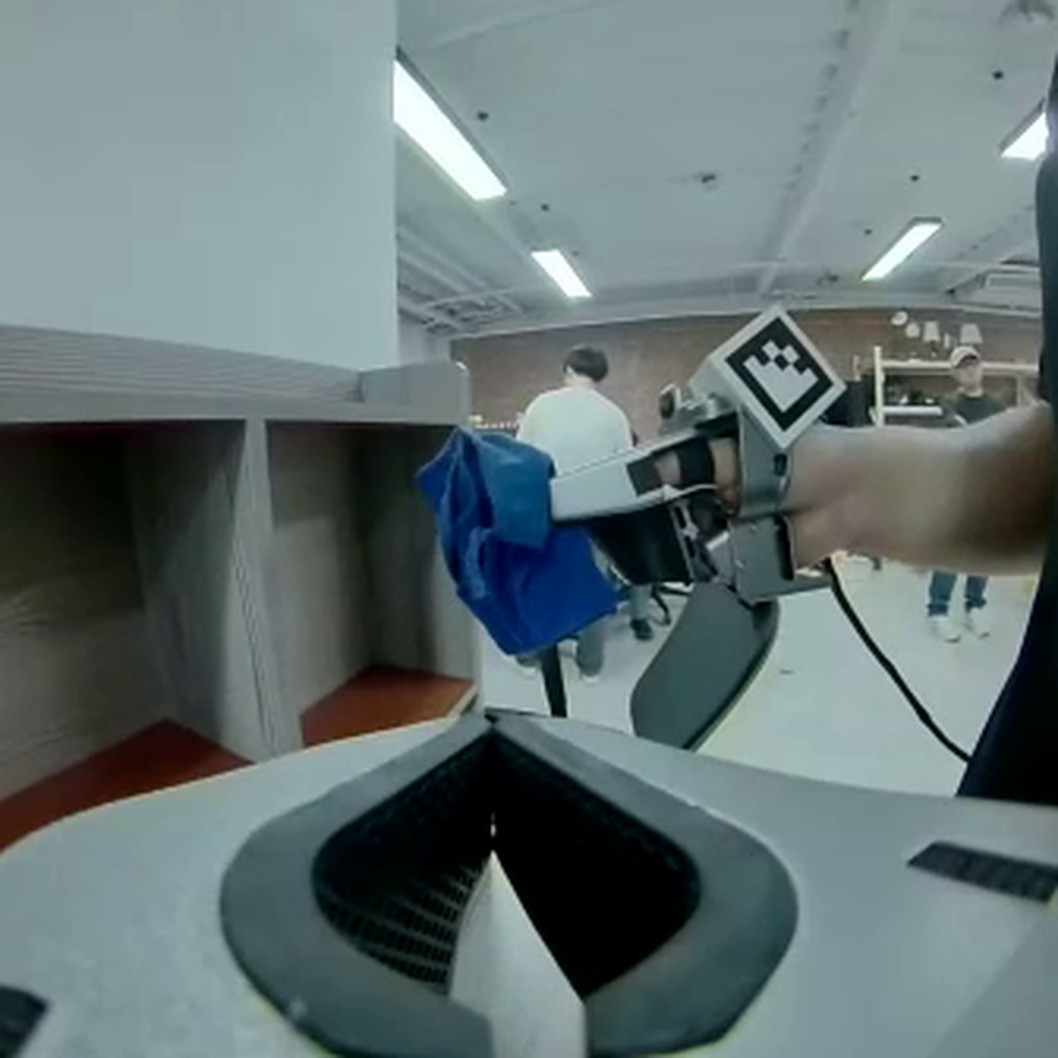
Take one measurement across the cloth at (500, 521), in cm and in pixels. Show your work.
Physical size: about 13.2 cm
Edge pixels: (454, 431), (563, 640)
Apparent size = sqrt((563 - 454)^2 + (640 - 431)^2) = 236 px
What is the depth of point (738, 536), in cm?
24.5
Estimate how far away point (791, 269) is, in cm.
380.2
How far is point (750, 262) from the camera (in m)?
3.745
